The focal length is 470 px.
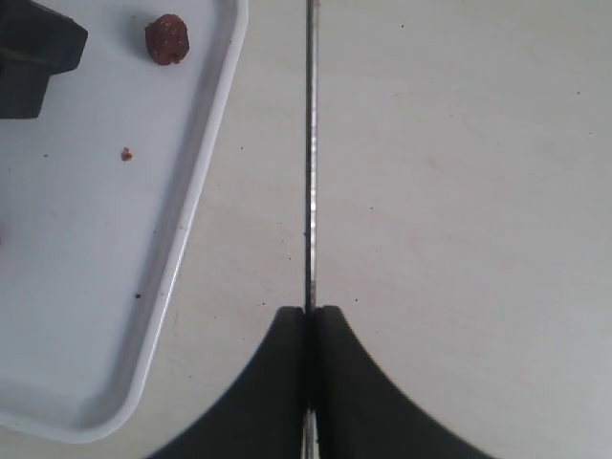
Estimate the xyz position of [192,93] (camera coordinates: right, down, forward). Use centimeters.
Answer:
(-6.0, -6.2, 25.2)

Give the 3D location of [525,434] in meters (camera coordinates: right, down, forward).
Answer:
(0.114, 0.116, 0.246)

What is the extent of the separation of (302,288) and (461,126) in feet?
0.402

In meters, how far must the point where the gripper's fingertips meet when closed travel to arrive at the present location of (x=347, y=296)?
0.130

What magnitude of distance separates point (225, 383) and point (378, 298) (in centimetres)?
9.0

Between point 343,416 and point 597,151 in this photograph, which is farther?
point 597,151

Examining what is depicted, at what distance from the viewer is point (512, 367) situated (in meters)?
0.249

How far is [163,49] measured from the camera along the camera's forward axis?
0.238m

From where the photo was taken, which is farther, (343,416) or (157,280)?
(157,280)

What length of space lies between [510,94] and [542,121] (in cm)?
2.3

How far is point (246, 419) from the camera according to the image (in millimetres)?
70

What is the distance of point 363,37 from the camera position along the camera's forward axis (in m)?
0.259

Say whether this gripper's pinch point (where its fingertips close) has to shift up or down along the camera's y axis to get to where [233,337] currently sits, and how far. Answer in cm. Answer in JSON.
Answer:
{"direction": "down", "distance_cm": 3.2}

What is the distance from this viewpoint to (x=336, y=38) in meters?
0.259

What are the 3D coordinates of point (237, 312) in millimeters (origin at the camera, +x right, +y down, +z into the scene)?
(-35, 53, 245)

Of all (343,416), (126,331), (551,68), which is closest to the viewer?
(343,416)

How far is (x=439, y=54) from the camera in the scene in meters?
0.260

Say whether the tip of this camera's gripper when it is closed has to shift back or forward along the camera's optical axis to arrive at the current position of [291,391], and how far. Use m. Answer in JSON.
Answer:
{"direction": "back", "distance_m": 0.041}

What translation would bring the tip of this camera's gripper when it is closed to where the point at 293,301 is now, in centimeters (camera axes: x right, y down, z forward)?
(-0.8, 1.4, 12.6)

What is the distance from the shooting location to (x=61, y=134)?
0.812ft

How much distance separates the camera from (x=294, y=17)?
0.259 metres

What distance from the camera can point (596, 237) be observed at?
25.5 centimetres

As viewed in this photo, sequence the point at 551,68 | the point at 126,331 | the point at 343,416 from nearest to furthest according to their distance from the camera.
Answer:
1. the point at 343,416
2. the point at 126,331
3. the point at 551,68

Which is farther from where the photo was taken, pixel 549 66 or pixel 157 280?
pixel 549 66

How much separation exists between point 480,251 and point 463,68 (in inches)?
3.94

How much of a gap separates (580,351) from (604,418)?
1.44 inches

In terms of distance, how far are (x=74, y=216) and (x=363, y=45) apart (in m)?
0.178
